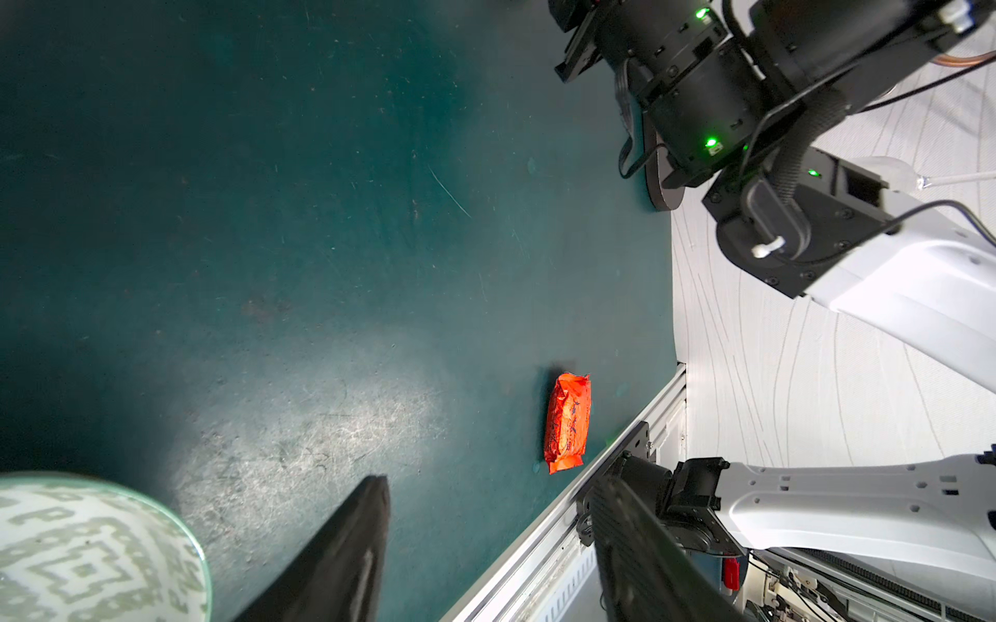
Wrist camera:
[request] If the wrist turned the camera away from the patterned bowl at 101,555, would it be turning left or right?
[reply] right
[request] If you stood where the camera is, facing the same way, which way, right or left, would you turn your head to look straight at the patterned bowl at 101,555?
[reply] left
